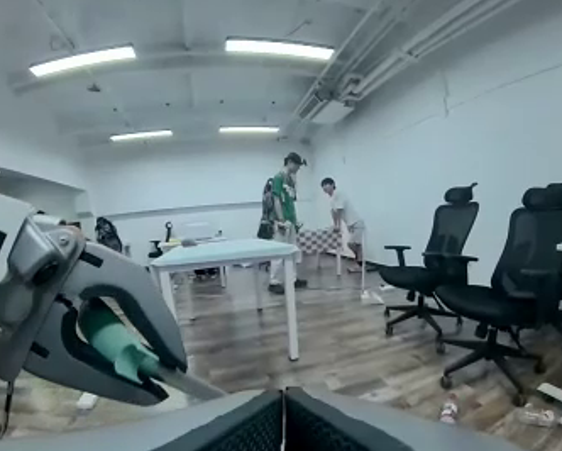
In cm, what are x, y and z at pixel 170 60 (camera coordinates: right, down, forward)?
(-153.8, -234.9, 319.3)

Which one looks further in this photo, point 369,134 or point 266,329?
point 369,134

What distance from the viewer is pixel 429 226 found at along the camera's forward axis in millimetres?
2947

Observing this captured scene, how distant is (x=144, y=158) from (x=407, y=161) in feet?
16.842

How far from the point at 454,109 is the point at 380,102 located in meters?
1.445

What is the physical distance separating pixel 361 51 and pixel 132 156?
15.864ft

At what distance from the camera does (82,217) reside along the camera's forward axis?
4.811m

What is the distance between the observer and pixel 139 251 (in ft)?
17.526

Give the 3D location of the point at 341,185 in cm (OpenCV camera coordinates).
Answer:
(118.4, -80.3, 500.2)

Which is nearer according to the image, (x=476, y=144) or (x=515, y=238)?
(x=515, y=238)

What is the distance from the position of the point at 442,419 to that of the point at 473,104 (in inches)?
115.05

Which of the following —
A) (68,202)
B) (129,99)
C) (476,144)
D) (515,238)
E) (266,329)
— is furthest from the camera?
(68,202)

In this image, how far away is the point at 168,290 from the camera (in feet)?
4.186

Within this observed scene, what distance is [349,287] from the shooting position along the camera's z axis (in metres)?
3.049

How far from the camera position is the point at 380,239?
3896mm

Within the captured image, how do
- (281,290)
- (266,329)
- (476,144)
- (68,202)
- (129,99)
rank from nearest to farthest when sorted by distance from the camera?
(266,329) < (476,144) < (281,290) < (129,99) < (68,202)

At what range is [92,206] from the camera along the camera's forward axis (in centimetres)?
497.6

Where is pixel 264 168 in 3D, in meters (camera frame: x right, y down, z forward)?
(-0.380, -1.345, 6.030)

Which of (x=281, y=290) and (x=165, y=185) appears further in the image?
(x=165, y=185)

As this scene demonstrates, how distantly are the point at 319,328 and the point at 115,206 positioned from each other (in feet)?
17.160

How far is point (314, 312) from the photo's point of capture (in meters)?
2.293

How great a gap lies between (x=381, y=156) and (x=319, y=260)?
2185 millimetres

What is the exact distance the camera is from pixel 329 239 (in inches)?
143.72
